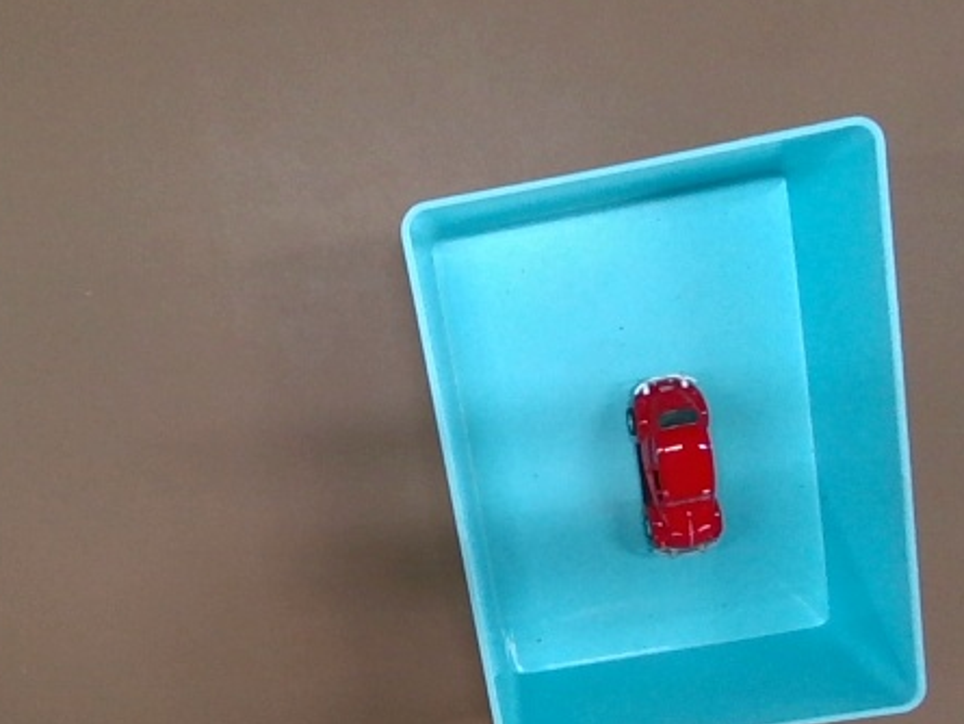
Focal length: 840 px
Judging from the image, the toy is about 107 millimeters long.
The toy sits 499 millimeters from the camera.
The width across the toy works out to 44 millimeters.
